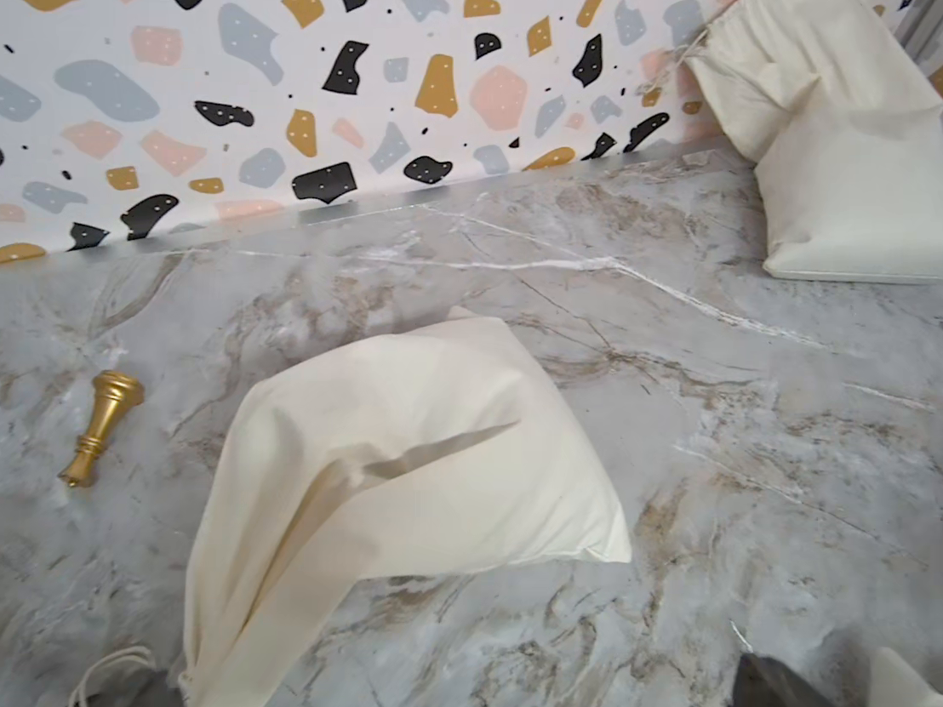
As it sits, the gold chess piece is 1.1 in tall.
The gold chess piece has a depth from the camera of 13.9 in.
